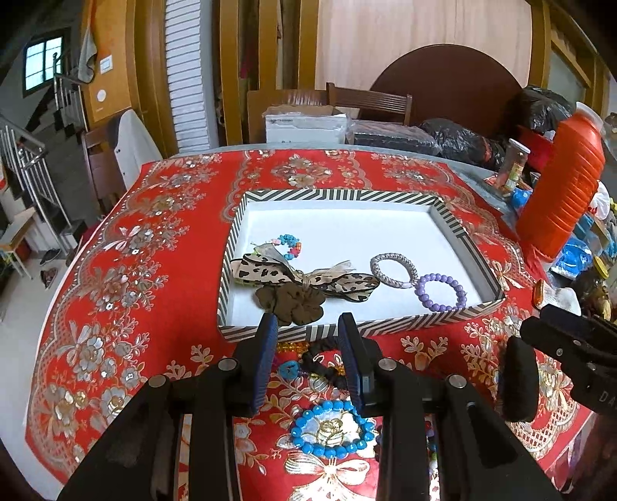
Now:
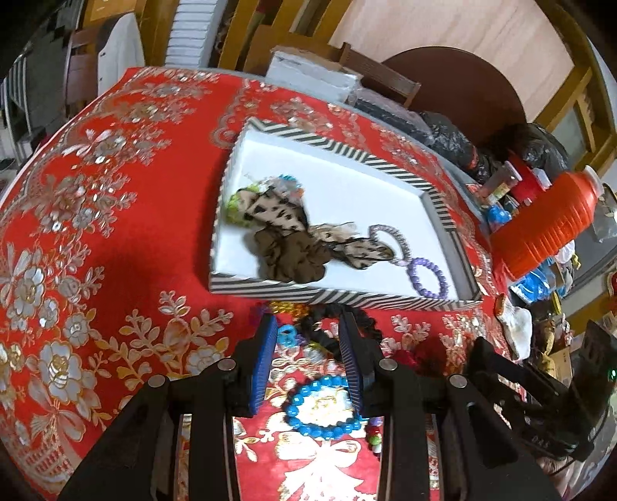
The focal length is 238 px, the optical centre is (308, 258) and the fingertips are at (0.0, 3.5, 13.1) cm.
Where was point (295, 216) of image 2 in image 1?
[280, 271]
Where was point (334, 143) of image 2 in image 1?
[325, 191]
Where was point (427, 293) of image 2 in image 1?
[440, 307]
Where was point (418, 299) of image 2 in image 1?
[430, 315]
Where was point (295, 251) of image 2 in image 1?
[286, 299]
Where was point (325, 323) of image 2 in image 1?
[328, 355]
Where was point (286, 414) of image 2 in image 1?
[291, 435]
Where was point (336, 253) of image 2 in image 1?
[330, 292]
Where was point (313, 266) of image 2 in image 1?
[309, 308]
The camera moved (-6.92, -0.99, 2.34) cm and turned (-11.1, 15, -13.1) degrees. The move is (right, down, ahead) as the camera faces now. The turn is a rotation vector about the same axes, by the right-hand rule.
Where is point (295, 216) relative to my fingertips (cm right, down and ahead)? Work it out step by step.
Match in image 1: (280, 271)
Lens distortion: small
Without the rotation = (280, 271) rotated by (11.1, -15, 13.1) degrees = (216, 209)
Shift in x = 216 - 295 = -79 px
Pixels from centre = 216 - 308 = -92 px
Depth = (focal length * move right - pixels from centre * move ahead) / shift = (238 * (-6.92) - (-92) * 2.34) / (-79) = (-1646.96 - (-215.28)) / (-79) = -1431.68 / (-79) = 18.1 cm
Right of the camera = (x - centre x) * depth / focal length = (295 - 308) * 18.1 / 238 = -1.0 cm
Down from the camera = (y - centre y) * depth / focal length = (216 - 258) * 18.1 / 238 = -3.2 cm
Offset = (right, down, depth) - fingertips = (-1.0, -3.2, 18.1) - (0.0, 3.5, 13.1) = (-1.0, -6.7, 5.0) cm
Is that point where the fingertips would close? no
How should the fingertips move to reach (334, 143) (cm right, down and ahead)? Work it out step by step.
Match in image 1: (325, 191)
Lens distortion: small
Without the rotation = (325, 191) rotated by (11.1, -15, 13.1) degrees = (283, 136)
Shift in x = 283 - 334 = -51 px
Pixels from centre = 283 - 308 = -25 px
Depth = (focal length * move right - pixels from centre * move ahead) / shift = (238 * (-6.92) - (-25) * 2.34) / (-51) = (-1646.96 - (-58.5)) / (-51) = -1588.46 / (-51) = 31.1 cm
Right of the camera ≈ 3.6 cm
Down from the camera ≈ -16.5 cm
Offset = (right, down, depth) - fingertips = (3.6, -16.5, 31.1) - (0.0, 3.5, 13.1) = (3.6, -20.0, 18.0) cm
Is that point where the fingertips would close? no
